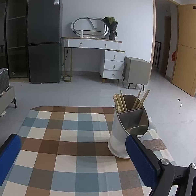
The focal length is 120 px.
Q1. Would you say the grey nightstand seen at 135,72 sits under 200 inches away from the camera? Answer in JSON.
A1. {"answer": true}

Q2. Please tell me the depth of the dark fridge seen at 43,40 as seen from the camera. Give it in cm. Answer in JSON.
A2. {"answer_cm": 152.3}

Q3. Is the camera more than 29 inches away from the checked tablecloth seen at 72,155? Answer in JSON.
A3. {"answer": false}

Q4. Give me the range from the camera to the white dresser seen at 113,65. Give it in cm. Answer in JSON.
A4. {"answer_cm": 197.0}

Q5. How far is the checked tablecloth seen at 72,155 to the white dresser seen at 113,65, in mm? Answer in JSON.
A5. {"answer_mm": 1790}

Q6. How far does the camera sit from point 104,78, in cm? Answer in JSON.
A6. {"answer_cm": 211.5}

